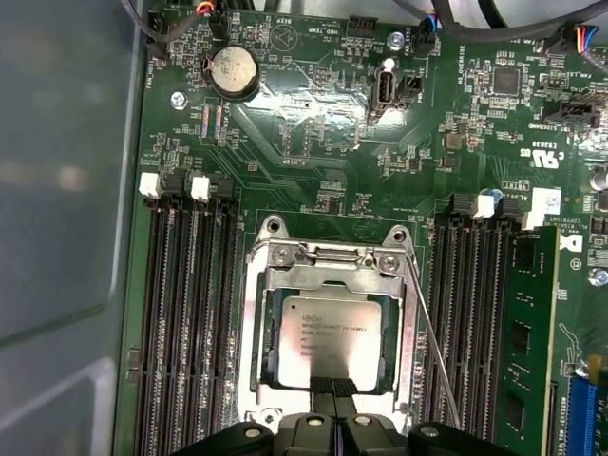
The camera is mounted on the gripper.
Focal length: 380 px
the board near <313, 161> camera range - 0.168 metres
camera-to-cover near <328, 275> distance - 0.160 metres
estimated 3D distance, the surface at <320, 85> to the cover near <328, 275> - 0.085 metres
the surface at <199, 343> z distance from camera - 0.163 metres
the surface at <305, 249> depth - 0.161 metres
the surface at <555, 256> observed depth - 0.136 metres
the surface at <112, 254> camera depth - 0.156 metres
